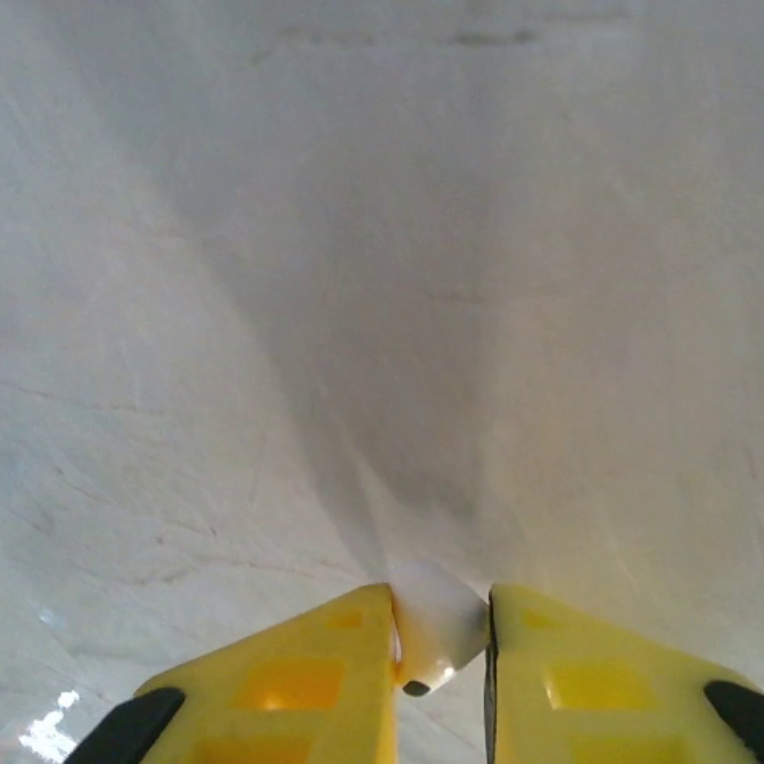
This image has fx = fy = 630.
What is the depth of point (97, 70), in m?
0.077
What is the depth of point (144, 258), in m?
0.089
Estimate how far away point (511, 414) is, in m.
0.080
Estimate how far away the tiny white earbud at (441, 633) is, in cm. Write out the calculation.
Real size ≈ 1.5 cm
Opposite edges: (434, 565), (447, 681)
Apparent size = √((447 − 434)² + (681 − 565)²) = 117 px
Depth = focal length × real size ÷ apparent size = 630 × 1.5 ÷ 117 = 8.1 cm
